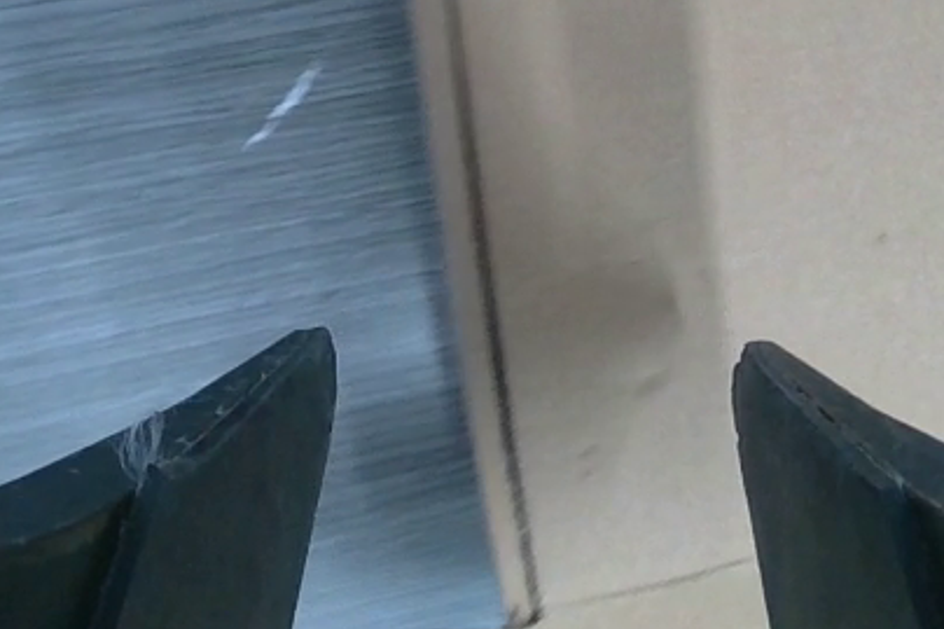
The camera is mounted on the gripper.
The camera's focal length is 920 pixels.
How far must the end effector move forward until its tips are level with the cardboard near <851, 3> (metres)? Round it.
around 0.05 m

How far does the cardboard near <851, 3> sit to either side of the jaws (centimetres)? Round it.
6 cm right

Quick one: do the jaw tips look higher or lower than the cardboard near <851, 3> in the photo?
lower

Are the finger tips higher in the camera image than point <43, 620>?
yes

